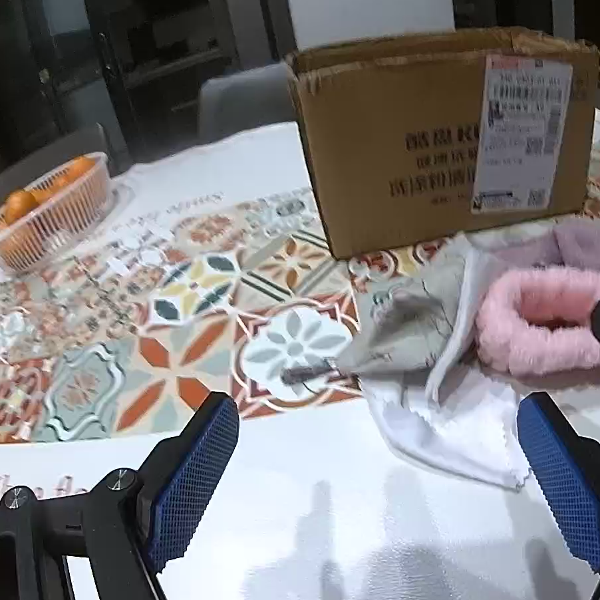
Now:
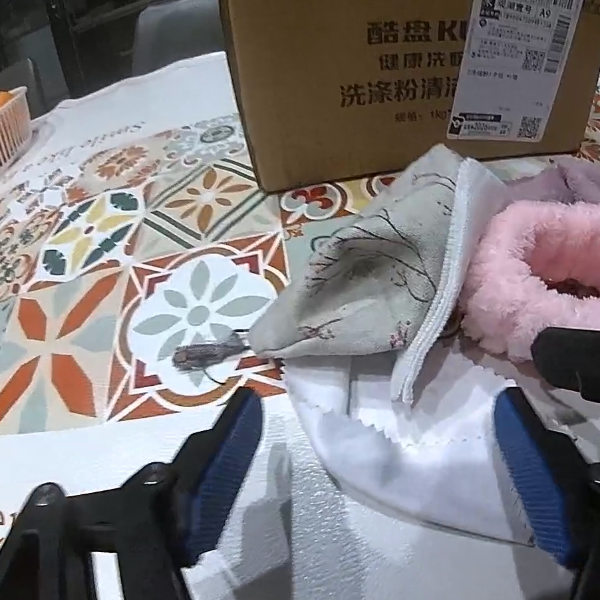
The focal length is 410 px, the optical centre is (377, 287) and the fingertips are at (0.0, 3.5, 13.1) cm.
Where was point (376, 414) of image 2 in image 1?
[419, 408]
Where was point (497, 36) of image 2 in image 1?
[503, 132]
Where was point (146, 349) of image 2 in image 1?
[257, 372]
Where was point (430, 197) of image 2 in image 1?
[450, 272]
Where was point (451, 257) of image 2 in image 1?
[461, 311]
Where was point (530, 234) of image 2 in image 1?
[517, 292]
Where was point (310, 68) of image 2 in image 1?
[367, 170]
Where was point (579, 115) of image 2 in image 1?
[578, 181]
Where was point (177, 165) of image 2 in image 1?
[261, 234]
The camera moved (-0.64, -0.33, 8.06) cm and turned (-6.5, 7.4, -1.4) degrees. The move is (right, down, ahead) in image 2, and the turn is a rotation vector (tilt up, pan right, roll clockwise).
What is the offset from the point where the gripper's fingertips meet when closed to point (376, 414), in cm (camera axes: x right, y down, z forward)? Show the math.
Same point in image 1: (419, 408)
Lens distortion: small
Corrected for the turn = (419, 408) rotated by (6.5, -7.4, 1.4) degrees = (363, 359)
Shift in y = 359 − 414 = -55 px
Pixels from centre = 359 − 287 = 72 px
Depth = (focal length × move down − pixels from centre × move ahead) / shift = (410 × (-0.33) − 72 × 8.06) / (-55) = (-135.3 − 580.32) / (-55) = -715.62 / (-55) = 13.0 cm
Right of the camera ≈ 0.0 cm
Down from the camera ≈ 4.2 cm
Offset = (right, down, depth) − fingertips = (0.0, 4.2, 13.0) − (0.0, 3.5, 13.1) = (0.0, 0.7, -0.1) cm
Is that point where the fingertips would close? yes
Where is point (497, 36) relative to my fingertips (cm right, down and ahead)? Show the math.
Same point in image 1: (503, 132)
Lens distortion: too large to triangulate
Depth by eye ≈ 18.7 cm
Right of the camera ≈ 6.6 cm
Down from the camera ≈ -13.8 cm
Offset = (right, down, depth) − fingertips = (6.6, -13.8, 18.7) − (0.0, 3.5, 13.1) = (6.6, -17.3, 5.6) cm
Is that point where the fingertips would close? no
